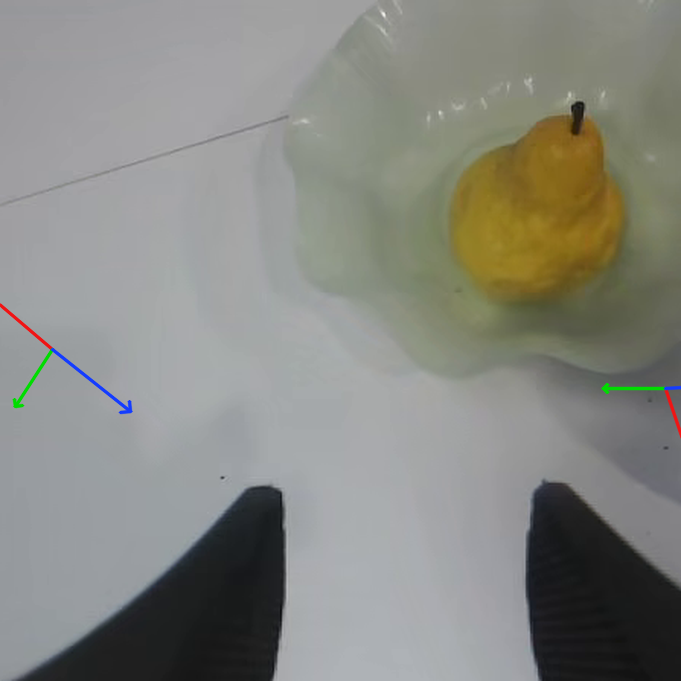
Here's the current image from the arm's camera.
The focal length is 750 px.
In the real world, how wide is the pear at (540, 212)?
72 mm
